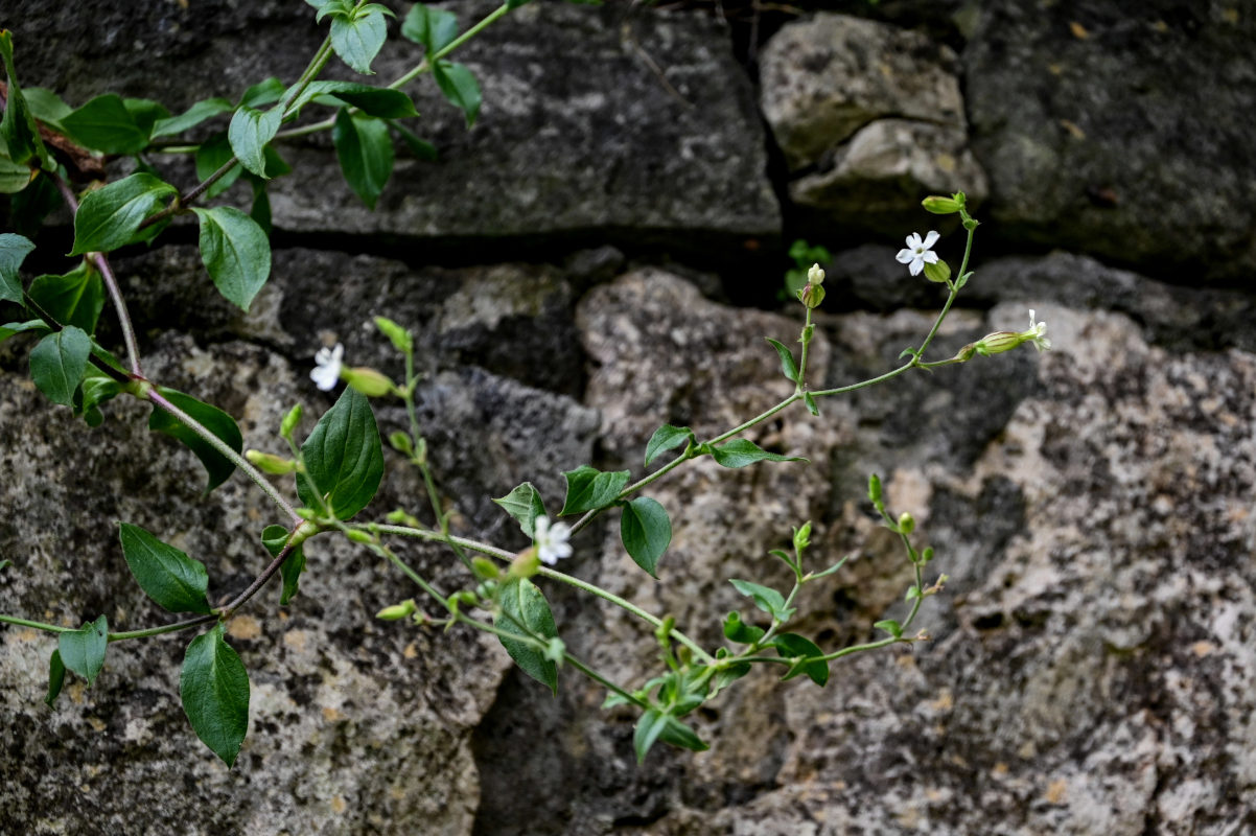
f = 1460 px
Which object has the greater depth, the rough limestone rock at (866, 118) or the thin stalk at (107, 282)?

The rough limestone rock

How far is the green leaf at (215, 693) located from the thin stalk at (107, 282)?

About 200 mm

Estimate the real-world distance between the rough limestone rock at (866, 118) and the spot at pixel (304, 263).

About 332 mm

Less than 300 mm from the camera: is that where the green leaf at (215, 693) is?

No

